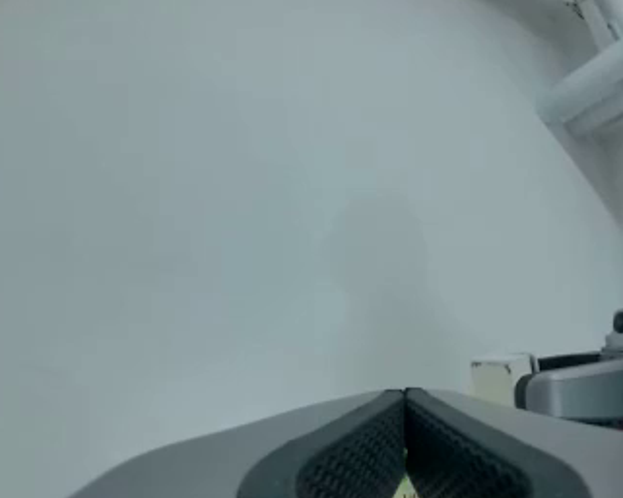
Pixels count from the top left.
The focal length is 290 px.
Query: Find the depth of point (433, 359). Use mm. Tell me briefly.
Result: Looks like 690 mm.
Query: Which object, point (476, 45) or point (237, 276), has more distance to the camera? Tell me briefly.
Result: Point (476, 45) is deeper.
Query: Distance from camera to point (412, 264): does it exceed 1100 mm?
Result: No.
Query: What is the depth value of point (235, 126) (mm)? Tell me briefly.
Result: Its depth is about 749 mm.
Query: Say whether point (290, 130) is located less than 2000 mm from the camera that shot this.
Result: Yes.
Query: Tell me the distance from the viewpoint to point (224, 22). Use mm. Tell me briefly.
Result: About 820 mm from the camera.
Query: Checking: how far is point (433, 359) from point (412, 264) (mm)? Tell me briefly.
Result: Close to 264 mm.
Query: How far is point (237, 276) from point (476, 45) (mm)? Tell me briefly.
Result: ~1297 mm
